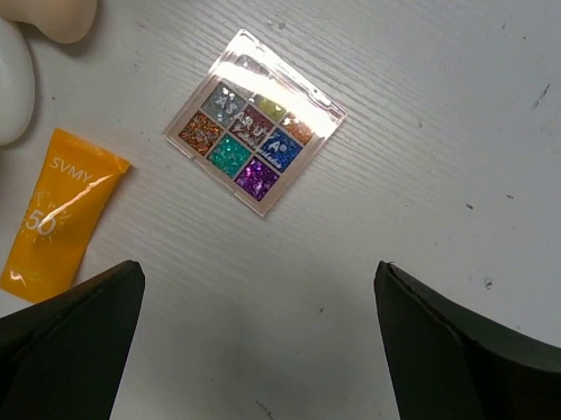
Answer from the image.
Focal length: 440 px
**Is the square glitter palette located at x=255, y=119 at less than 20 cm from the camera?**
Nope

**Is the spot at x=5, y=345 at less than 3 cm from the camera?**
Nope

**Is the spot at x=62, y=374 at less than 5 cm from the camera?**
Nope

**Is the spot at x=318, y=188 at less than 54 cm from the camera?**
Yep

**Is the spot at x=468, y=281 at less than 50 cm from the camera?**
Yep

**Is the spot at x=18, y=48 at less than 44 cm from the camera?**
Yep

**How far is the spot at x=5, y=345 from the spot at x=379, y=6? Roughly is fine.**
23 cm

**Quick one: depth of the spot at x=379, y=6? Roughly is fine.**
23 cm

